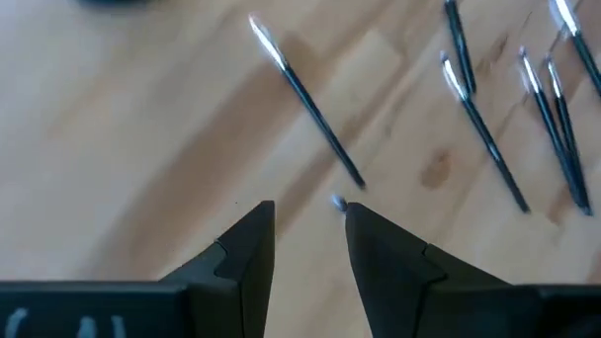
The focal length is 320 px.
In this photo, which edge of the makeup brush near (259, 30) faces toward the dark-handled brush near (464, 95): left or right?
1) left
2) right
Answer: 2) right
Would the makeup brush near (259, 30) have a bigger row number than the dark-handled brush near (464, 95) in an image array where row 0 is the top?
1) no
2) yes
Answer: 1) no
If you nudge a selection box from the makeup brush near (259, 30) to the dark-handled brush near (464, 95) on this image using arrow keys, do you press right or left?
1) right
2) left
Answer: 1) right
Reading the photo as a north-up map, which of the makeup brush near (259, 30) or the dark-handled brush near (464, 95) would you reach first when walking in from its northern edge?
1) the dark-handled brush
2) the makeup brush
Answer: 2) the makeup brush
